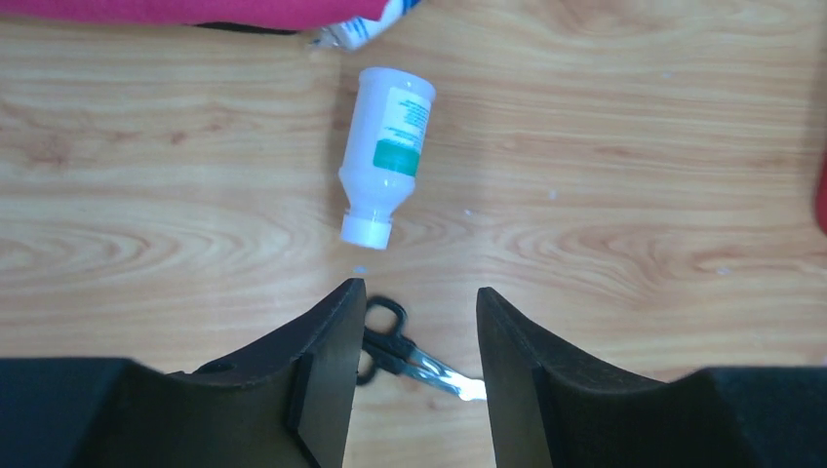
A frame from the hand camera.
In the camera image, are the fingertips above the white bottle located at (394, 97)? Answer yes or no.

No

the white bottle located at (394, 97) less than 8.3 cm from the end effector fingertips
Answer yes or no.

No

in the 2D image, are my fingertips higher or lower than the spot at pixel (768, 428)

Higher

